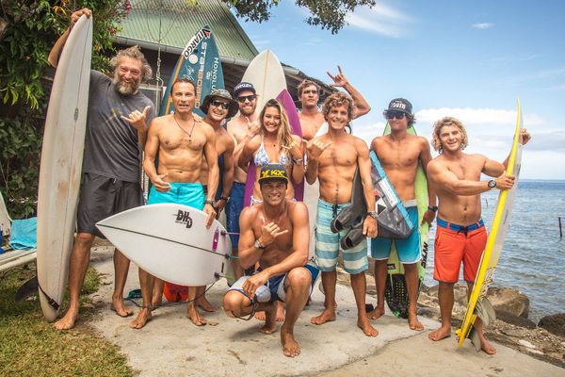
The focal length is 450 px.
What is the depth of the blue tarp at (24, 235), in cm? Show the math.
Edge pixels: (23, 218), (23, 249)
Actual size: about 25.9 cm
Size in pixels = 249 - 218 = 31 px
Distance = focal length * actual size / size in pixels = 450 * 25.9 / 31 = 376.0 cm
